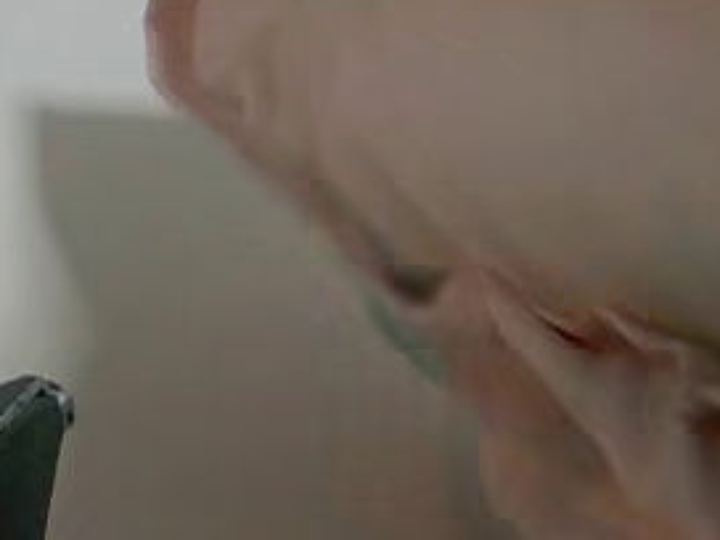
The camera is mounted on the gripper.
ok so pixel [581, 350] and pixel [30, 115], which one is further away from the camera in this shot
Reply in plain English.
Of pixel [581, 350] and pixel [30, 115], the more remote from the camera is pixel [30, 115].

For this image, determine the depth of pixel [678, 448]. In centimeters, please. Reply in plain English.
Along the camera's viewing axis, pixel [678, 448] is 9.1 centimetres out.

Distance of pixel [708, 422] from the lens? In centimeters, please. Reply in plain English.
The distance from the camera to pixel [708, 422] is 8.8 centimetres.

